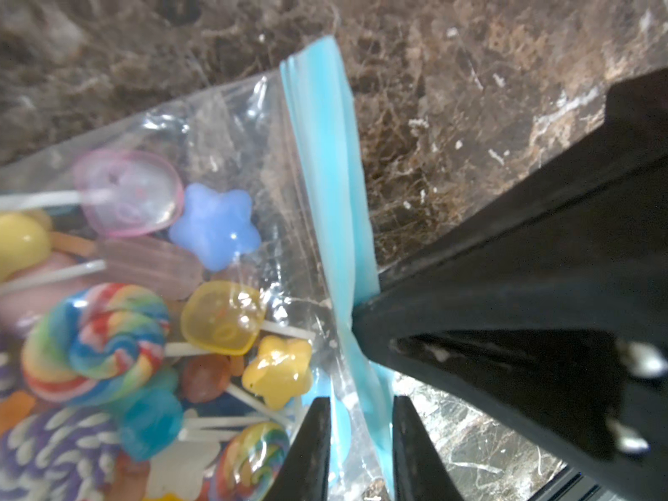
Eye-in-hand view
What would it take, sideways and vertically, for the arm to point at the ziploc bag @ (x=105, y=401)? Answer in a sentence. The horizontal and vertical correction to target the ziploc bag is 0.061 metres left and 0.028 metres up.
